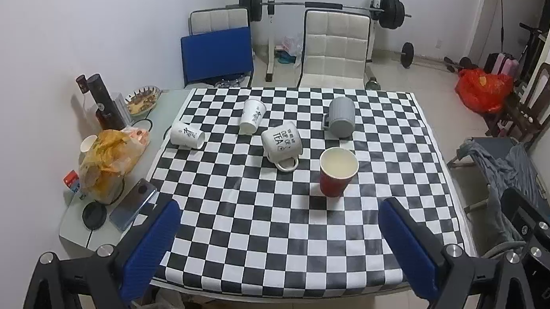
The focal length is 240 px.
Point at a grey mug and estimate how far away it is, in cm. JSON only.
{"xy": [342, 113], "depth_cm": 69.6}
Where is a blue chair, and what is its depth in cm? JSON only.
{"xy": [217, 54], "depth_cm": 146.1}
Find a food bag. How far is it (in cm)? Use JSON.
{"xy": [108, 156], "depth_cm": 47.9}
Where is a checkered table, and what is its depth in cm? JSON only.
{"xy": [276, 236], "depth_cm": 51.2}
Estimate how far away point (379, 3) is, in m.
1.95
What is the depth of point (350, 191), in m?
0.59
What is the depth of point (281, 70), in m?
2.40
